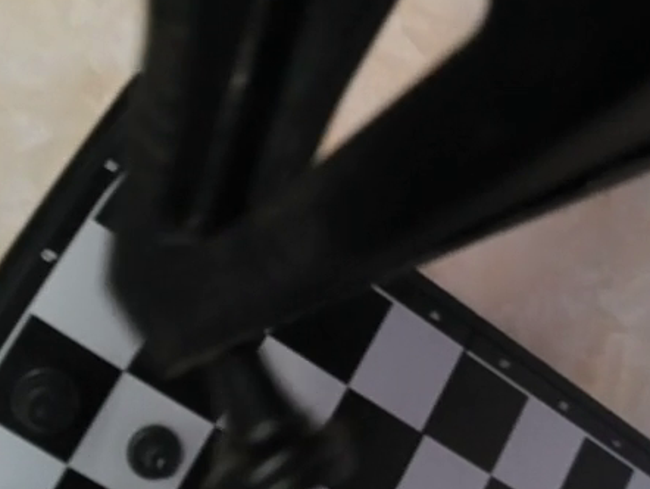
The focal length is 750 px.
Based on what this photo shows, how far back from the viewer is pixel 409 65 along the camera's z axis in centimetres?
27.5

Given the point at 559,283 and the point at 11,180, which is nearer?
the point at 11,180

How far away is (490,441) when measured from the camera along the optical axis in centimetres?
25.6

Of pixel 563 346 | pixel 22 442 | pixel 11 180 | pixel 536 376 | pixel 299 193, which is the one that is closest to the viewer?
pixel 299 193

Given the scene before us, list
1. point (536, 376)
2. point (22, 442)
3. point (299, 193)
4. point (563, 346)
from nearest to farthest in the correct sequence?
point (299, 193) < point (22, 442) < point (536, 376) < point (563, 346)

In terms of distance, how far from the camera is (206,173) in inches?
3.44

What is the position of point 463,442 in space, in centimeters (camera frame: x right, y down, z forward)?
(4.8, 6.8, 25.2)

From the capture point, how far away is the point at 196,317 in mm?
79

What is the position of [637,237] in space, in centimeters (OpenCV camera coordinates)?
(13.5, -0.3, 31.0)

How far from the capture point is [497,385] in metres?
0.259

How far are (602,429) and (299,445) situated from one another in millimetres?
224

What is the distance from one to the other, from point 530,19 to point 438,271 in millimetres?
231

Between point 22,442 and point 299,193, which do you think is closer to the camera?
point 299,193

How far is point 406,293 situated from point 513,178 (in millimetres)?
197

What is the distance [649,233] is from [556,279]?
0.057 meters

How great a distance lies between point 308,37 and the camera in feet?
0.315

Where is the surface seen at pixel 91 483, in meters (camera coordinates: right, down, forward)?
(-0.067, 0.069, 0.206)

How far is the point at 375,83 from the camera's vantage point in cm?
26.9

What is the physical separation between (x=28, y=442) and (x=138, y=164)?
14.8 cm

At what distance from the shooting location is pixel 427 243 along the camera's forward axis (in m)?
0.064

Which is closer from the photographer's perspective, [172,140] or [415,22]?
[172,140]

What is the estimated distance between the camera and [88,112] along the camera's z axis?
23.1 centimetres

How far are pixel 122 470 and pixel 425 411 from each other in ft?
0.330
